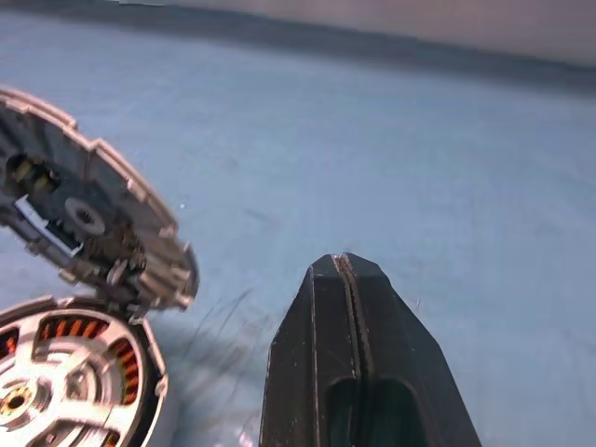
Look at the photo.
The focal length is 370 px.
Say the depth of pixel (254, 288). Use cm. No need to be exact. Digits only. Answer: 23
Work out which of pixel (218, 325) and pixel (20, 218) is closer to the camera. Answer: pixel (20, 218)
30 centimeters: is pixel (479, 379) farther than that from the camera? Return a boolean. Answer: False
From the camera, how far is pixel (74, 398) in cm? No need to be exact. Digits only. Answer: 14
